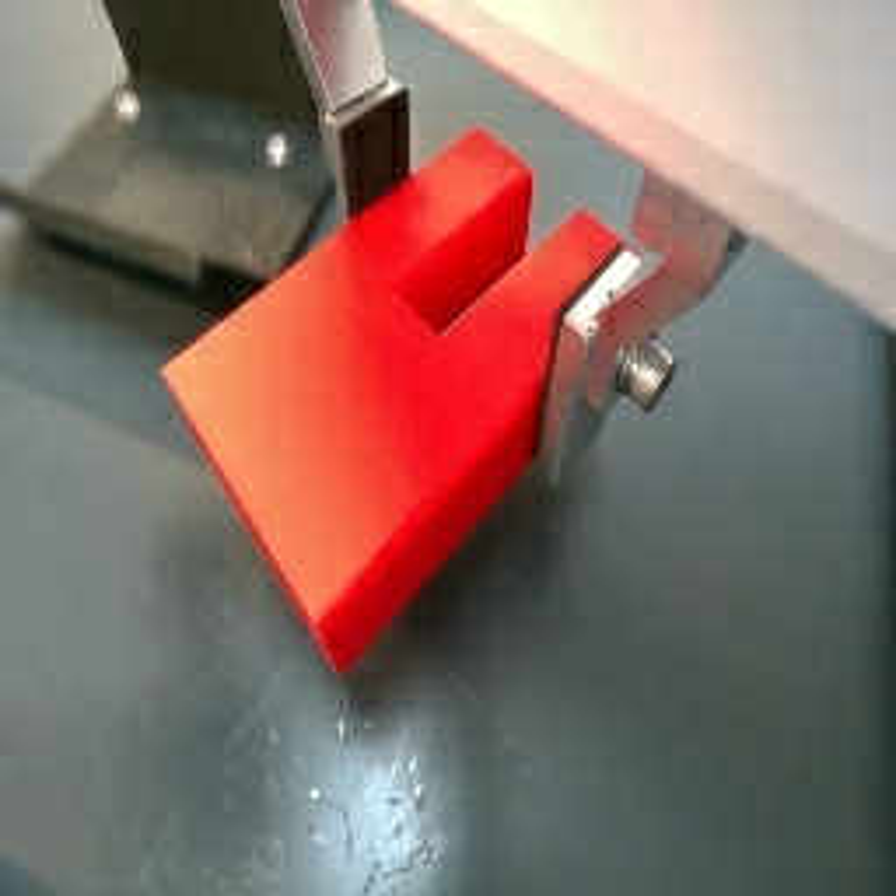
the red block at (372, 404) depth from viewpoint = 13 cm
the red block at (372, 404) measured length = 11 cm
